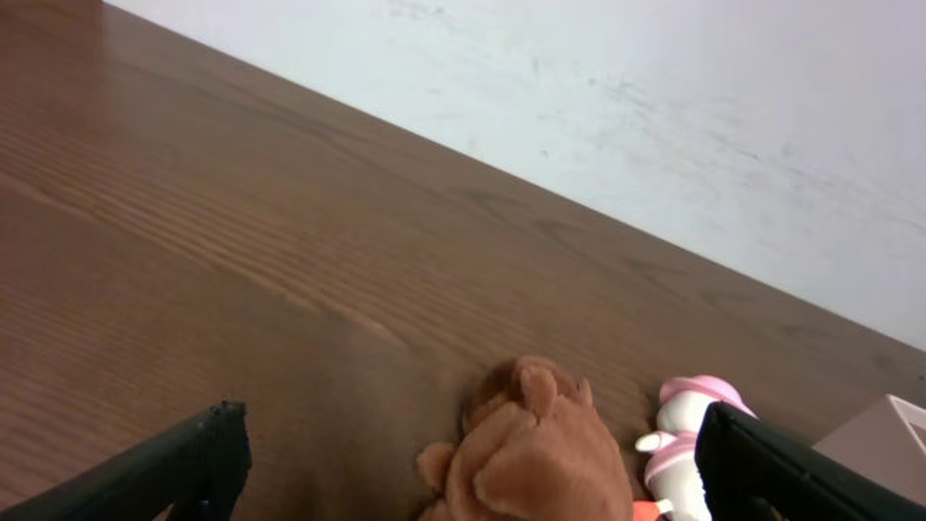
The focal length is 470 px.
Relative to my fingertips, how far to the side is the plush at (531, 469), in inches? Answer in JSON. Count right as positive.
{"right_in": 1.0}
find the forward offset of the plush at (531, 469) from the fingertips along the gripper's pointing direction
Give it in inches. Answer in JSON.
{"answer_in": 2.2}
